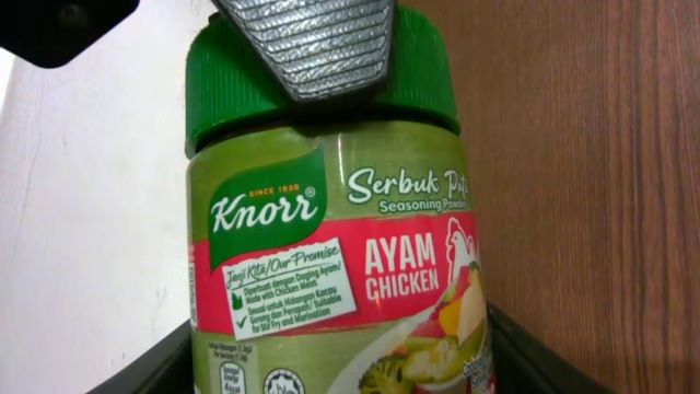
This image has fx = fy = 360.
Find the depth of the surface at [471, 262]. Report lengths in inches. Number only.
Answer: 2.9
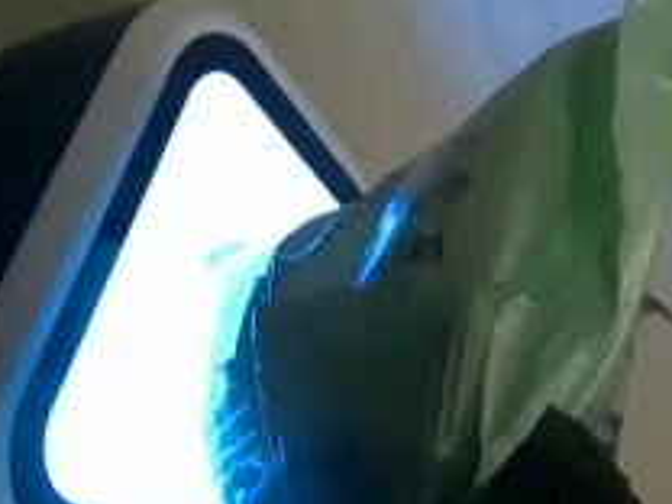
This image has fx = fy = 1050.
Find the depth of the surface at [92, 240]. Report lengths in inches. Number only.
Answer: 5.8
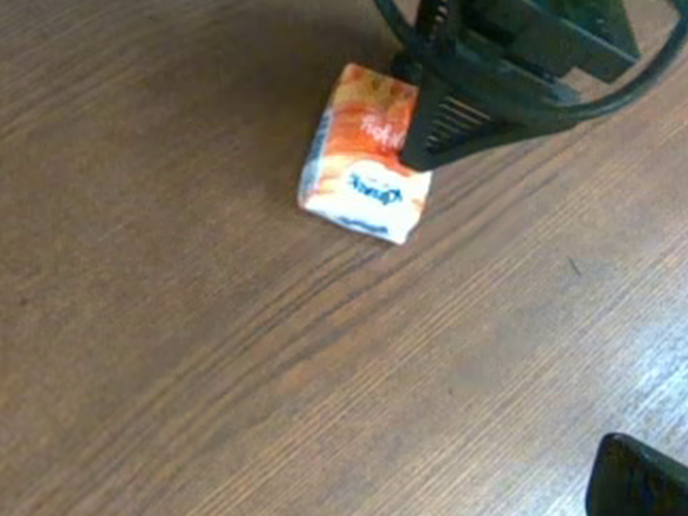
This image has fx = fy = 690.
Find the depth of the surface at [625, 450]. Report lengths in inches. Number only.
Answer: 3.8
